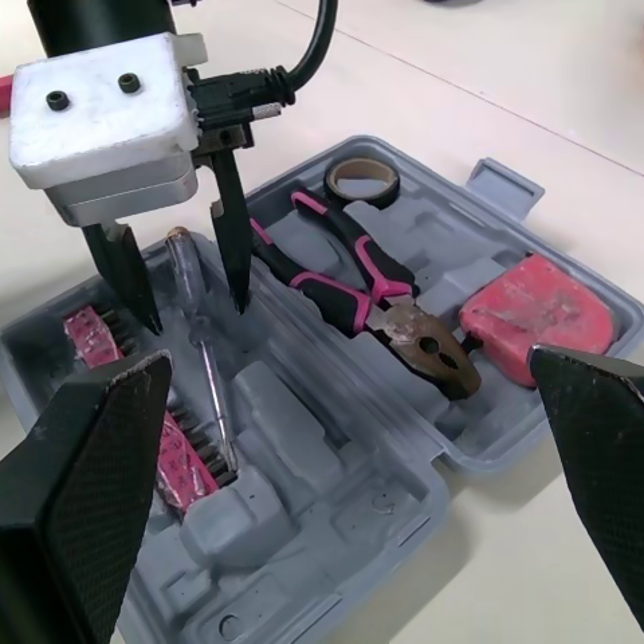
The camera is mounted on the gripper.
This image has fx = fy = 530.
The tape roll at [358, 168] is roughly 4.3 cm across.
